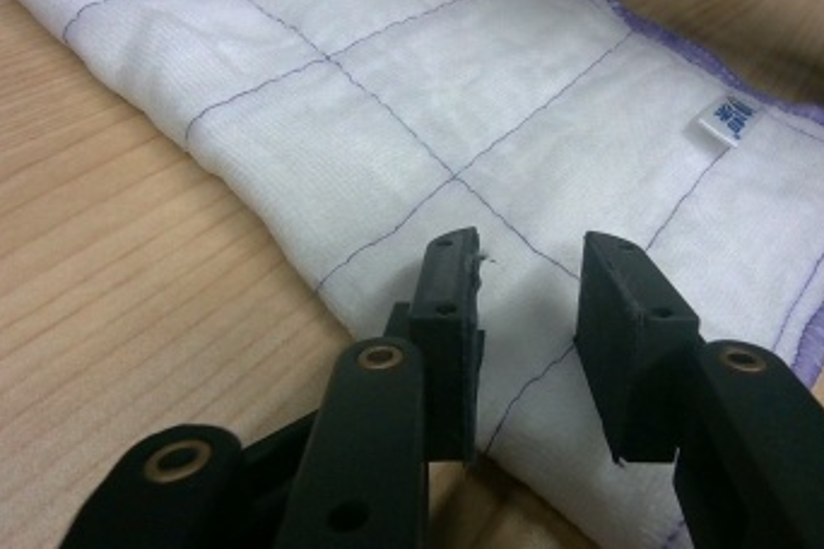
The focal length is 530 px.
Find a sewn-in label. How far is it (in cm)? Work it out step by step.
Position in the image: (728, 119)
Endpoints: (714, 103), (748, 129)
Span in the image = √((748 − 714)² + (129 − 103)²) = 43 px
Real span ≈ 1.3 cm
Depth = focal length × real span / span in the image = 530 × 1.3 / 43 = 16.0 cm
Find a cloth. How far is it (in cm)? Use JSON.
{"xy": [408, 104], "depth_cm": 13.0}
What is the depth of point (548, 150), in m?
0.13
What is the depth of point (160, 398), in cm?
9.3
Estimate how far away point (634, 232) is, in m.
0.12
